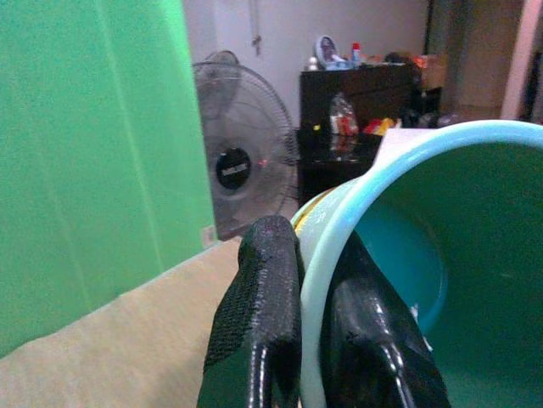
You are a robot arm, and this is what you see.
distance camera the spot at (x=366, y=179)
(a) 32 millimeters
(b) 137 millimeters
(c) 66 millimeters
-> (c)
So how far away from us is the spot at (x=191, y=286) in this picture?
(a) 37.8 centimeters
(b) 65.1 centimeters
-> (a)
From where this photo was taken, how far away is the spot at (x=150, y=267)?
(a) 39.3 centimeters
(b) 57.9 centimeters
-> (a)
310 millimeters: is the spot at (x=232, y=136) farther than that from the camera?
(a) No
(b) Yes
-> (b)
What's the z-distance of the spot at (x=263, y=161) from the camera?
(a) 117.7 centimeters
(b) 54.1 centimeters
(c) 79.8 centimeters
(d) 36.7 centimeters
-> (c)
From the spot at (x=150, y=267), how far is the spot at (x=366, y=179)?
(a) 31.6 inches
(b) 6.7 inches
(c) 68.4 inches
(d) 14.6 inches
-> (d)
